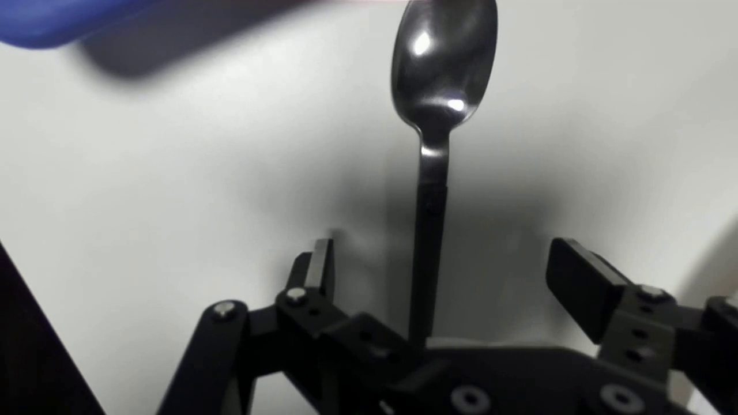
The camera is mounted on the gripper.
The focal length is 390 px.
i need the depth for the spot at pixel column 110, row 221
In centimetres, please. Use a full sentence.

Measured from the camera, the spot at pixel column 110, row 221 is 16.0 centimetres away.

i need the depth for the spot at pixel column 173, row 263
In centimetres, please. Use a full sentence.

Measured from the camera, the spot at pixel column 173, row 263 is 16.8 centimetres away.

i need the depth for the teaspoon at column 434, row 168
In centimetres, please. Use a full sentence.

Measured from the camera, the teaspoon at column 434, row 168 is 16.7 centimetres away.

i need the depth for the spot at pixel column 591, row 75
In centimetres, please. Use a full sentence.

Measured from the camera, the spot at pixel column 591, row 75 is 17.5 centimetres away.

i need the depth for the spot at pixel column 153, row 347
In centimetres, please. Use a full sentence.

Measured from the camera, the spot at pixel column 153, row 347 is 17.5 centimetres away.

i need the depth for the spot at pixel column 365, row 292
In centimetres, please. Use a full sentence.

Measured from the camera, the spot at pixel column 365, row 292 is 18.4 centimetres away.

